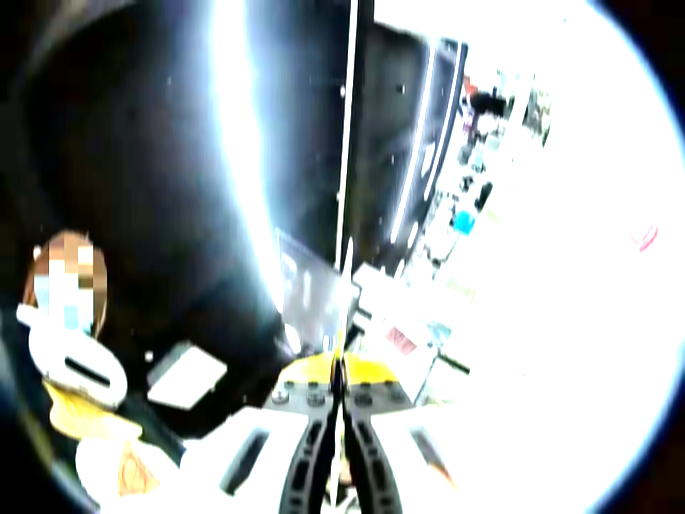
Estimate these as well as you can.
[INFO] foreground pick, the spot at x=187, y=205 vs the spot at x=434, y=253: The spot at x=187, y=205
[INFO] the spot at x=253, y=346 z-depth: 3.36 meters
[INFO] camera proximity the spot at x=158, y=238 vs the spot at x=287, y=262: The spot at x=287, y=262
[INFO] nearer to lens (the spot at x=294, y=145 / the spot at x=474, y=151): The spot at x=294, y=145
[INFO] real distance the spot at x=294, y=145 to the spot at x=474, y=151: 4.35 meters
